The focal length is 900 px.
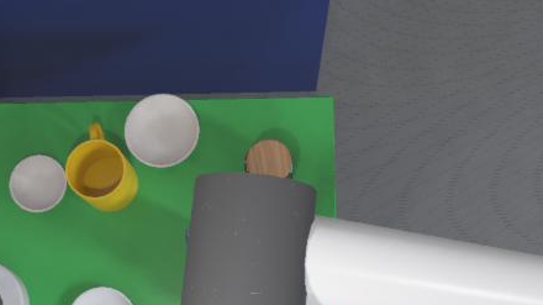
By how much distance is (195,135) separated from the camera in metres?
1.305

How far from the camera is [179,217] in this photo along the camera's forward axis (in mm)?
1301

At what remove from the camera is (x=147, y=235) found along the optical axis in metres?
1.296

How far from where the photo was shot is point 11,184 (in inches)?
50.64

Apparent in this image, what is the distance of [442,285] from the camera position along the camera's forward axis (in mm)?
519

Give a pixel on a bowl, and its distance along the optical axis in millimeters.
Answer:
[37, 183], 1309 millimeters

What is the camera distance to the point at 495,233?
2.022m

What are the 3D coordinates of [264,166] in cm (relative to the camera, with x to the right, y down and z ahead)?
(-0.9, 1.8, 120.5)

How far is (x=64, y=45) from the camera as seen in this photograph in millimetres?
1750

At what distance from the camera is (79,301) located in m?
1.261

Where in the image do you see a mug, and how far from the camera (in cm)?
(101, 173), 131.2 cm
